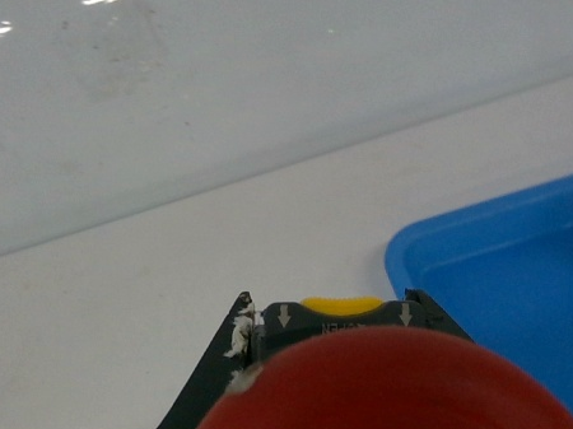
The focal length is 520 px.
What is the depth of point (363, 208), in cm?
44.6
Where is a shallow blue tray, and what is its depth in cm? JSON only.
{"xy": [506, 265], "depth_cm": 36.9}
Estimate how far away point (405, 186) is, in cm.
45.4
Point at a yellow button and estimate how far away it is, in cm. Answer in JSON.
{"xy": [341, 307], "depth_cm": 9.0}
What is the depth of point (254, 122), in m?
0.511
